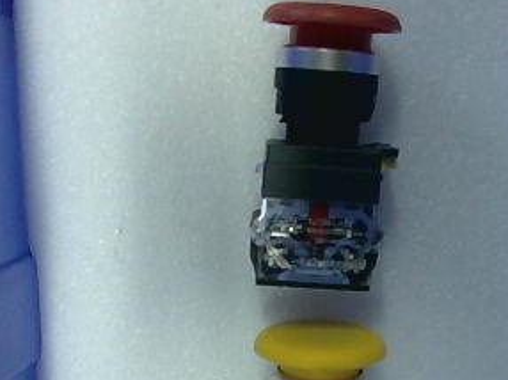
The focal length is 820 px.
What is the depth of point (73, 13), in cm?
24.5
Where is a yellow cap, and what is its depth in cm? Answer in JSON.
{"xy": [311, 352], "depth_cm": 23.3}
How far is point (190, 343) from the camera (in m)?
0.259
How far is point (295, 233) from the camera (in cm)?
22.8
